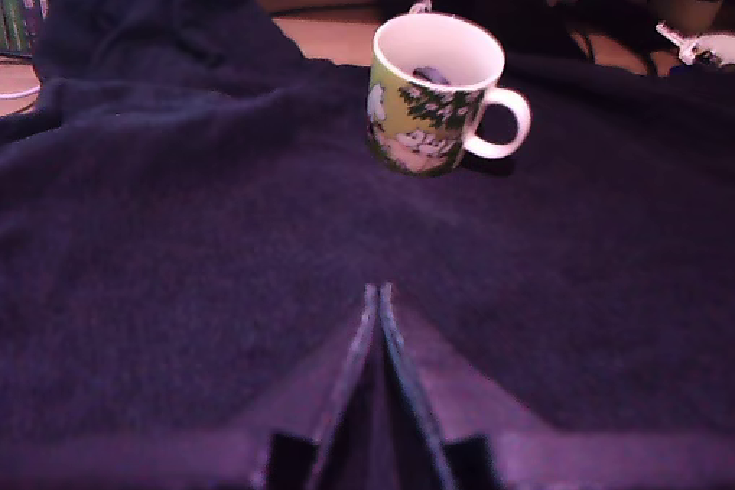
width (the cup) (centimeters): 11.2
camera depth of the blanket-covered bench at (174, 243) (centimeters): 34.9
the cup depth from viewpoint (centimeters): 38.3
